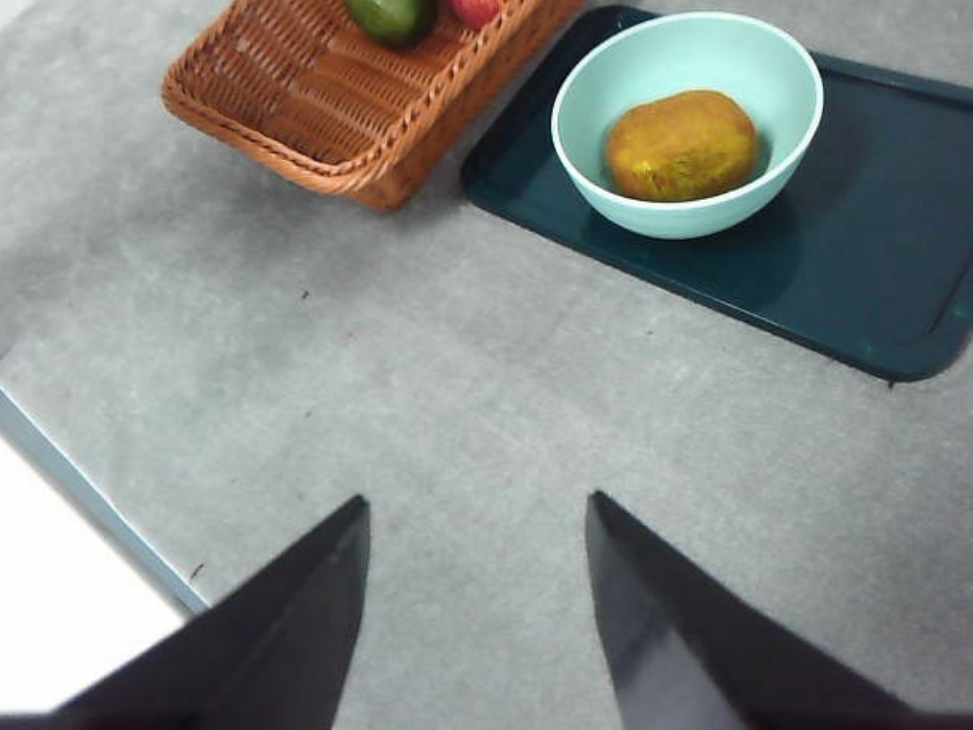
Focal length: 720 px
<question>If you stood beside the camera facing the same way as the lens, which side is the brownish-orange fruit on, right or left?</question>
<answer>Right.</answer>
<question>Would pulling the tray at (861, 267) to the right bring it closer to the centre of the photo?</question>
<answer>No.</answer>
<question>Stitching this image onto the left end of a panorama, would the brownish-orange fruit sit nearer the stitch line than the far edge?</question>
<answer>Yes.</answer>
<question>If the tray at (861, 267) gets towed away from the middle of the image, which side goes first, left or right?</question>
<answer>Right.</answer>
